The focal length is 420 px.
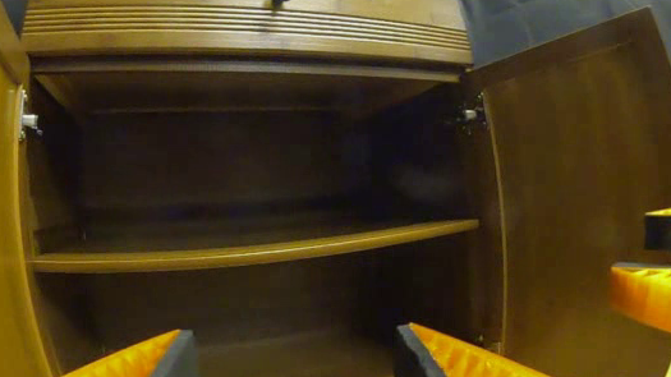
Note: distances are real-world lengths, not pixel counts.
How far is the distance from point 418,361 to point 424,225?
427 millimetres

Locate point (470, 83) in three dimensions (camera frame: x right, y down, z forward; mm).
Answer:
(191, -159, 528)

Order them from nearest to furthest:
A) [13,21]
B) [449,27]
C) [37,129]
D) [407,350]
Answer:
[407,350], [37,129], [449,27], [13,21]

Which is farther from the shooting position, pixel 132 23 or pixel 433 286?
pixel 433 286

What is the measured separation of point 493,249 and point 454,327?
184 millimetres

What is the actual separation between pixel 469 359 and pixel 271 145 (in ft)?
2.29

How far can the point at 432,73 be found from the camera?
522mm

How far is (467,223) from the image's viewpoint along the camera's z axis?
528 millimetres

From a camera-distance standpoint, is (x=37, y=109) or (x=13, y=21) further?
(x=13, y=21)

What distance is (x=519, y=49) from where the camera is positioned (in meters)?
1.27

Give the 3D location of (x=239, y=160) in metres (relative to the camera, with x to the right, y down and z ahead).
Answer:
(-0.179, -0.058, 0.748)

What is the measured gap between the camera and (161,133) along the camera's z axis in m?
0.68

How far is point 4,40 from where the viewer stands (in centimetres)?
21.5

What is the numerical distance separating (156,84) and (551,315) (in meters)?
0.58

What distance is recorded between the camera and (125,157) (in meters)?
0.65

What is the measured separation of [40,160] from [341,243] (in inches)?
13.91

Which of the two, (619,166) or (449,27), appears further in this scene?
(449,27)

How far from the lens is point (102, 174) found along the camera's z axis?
0.63m

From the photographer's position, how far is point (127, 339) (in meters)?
0.67

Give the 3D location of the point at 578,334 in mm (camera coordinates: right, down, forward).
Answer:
(288, 202, 393)

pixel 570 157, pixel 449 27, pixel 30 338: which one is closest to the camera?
pixel 30 338

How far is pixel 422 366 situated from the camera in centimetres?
11.7

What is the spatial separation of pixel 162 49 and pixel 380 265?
62.4 centimetres
